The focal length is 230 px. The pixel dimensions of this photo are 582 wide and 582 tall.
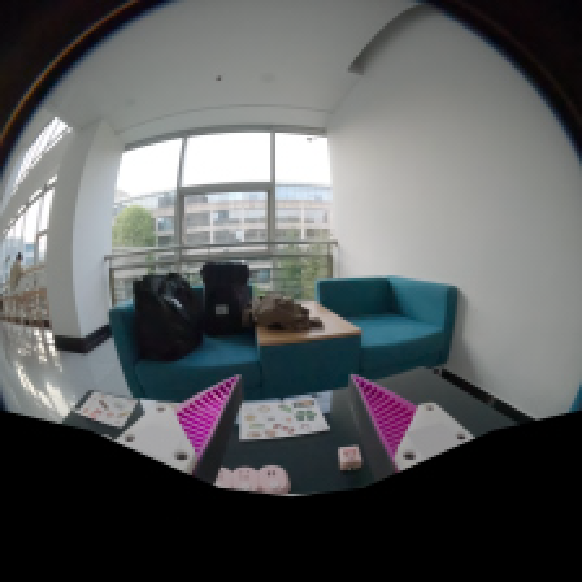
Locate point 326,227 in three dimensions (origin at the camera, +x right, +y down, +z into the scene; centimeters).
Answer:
(48.7, -88.7, 310.4)

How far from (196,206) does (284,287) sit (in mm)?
1703

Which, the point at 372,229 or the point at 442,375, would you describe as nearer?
the point at 442,375

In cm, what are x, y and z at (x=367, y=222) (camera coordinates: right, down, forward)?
(76.7, -68.7, 213.5)

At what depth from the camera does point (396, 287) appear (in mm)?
1629

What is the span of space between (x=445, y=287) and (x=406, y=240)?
0.587 m

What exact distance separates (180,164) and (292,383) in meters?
3.246

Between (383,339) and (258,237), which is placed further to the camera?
(258,237)

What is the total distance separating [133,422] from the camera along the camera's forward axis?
0.409 meters

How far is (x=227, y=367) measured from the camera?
2.899ft

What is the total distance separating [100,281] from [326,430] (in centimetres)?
329.5

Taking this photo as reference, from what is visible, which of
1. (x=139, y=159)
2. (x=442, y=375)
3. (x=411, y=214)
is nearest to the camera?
(x=442, y=375)

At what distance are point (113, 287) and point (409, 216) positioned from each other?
3719mm

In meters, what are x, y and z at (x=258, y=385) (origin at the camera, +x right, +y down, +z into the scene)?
(-0.142, 0.413, 0.916)

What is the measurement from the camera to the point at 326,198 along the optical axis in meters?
3.057

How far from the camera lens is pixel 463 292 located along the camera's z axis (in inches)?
41.70

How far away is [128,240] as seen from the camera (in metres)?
2.672

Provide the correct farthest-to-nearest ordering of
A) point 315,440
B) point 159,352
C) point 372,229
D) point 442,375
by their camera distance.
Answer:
1. point 372,229
2. point 442,375
3. point 159,352
4. point 315,440

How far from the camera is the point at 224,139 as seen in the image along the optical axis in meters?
2.719

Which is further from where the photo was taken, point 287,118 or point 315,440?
point 287,118

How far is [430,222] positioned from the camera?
1298mm

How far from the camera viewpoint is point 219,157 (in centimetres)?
275.9

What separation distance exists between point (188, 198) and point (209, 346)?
257.8cm
